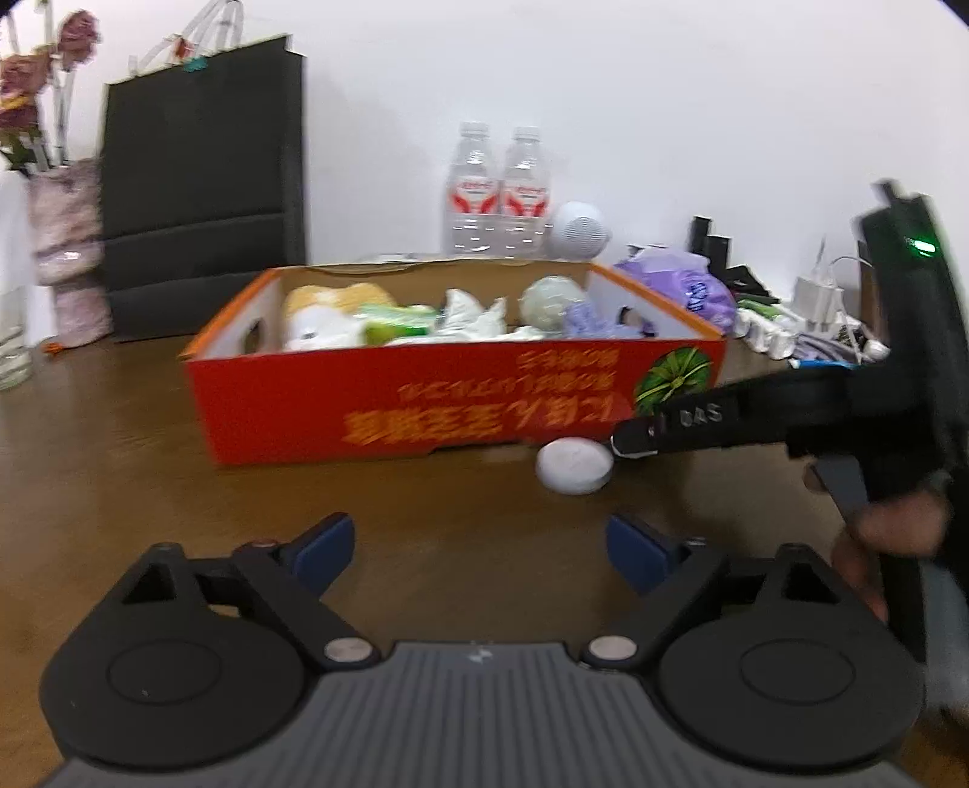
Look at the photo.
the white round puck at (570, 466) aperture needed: 4.2 cm
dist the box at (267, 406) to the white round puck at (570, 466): 16.5 cm
